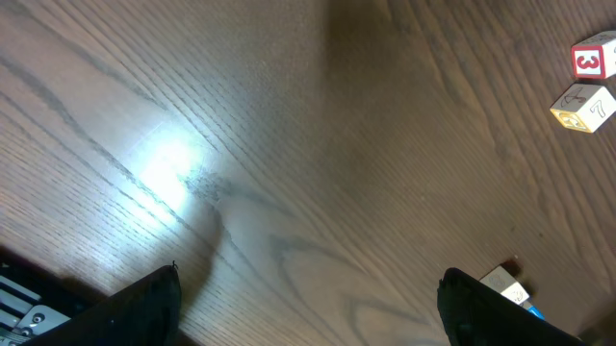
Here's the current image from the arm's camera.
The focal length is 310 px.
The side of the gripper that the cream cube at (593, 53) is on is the right.
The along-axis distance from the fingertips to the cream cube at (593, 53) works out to 21 centimeters.
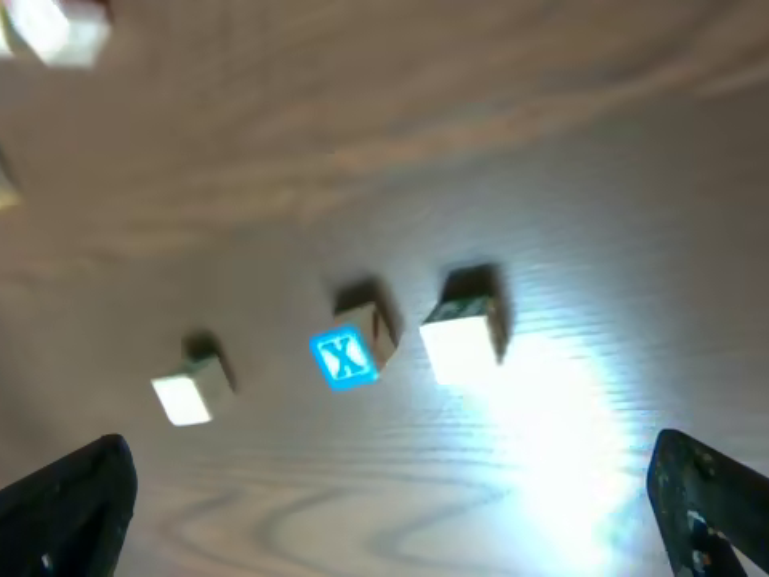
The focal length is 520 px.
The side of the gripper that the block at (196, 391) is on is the left.
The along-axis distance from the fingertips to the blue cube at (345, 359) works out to 15 centimeters.
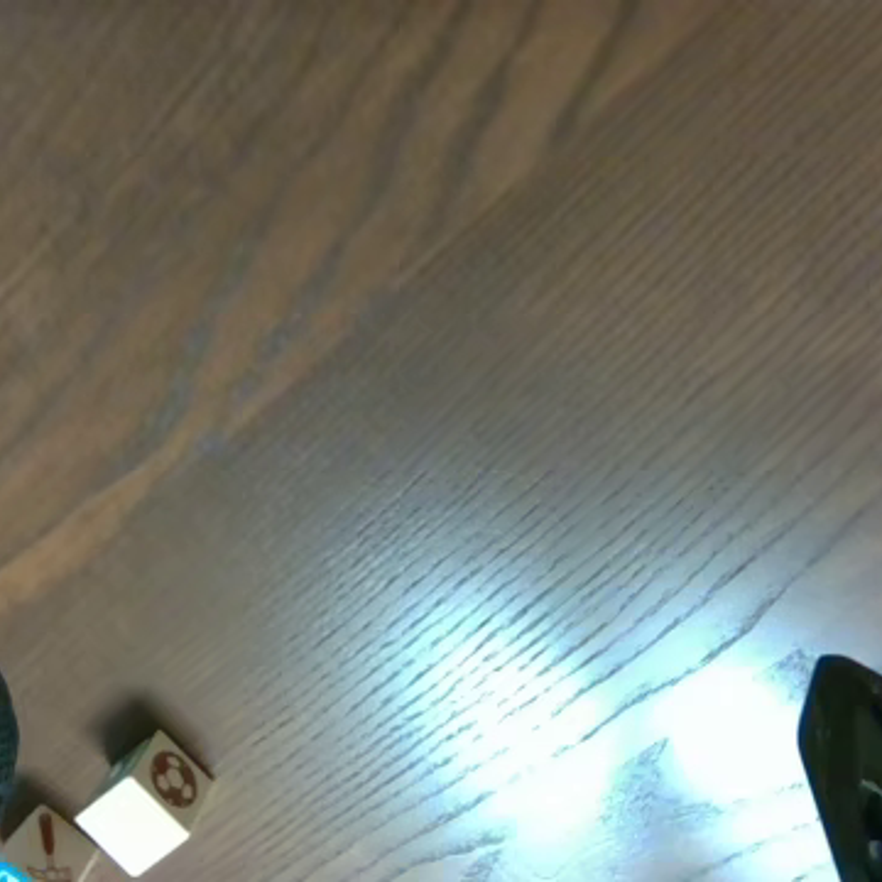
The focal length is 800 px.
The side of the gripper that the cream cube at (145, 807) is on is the left.
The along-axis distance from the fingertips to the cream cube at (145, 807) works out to 12 centimeters.
